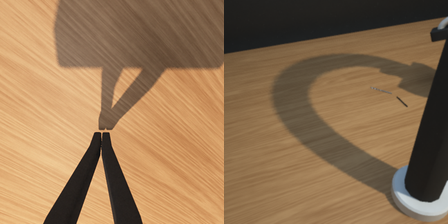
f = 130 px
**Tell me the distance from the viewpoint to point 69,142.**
~0.153 meters

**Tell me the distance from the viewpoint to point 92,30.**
~0.112 meters

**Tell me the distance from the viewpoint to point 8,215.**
~0.198 meters

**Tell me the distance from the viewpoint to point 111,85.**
~0.130 meters

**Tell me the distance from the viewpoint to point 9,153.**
~0.157 meters

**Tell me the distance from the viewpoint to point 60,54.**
~0.118 meters

